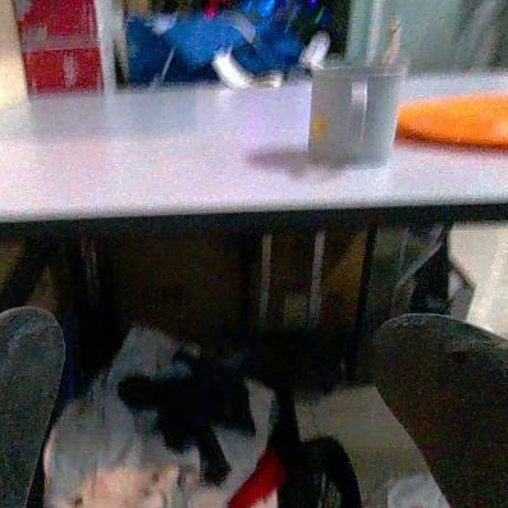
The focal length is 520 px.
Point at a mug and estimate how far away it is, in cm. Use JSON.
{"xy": [356, 109], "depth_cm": 42.9}
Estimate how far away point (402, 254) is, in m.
1.060
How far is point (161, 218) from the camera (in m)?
0.371
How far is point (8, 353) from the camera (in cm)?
7.7
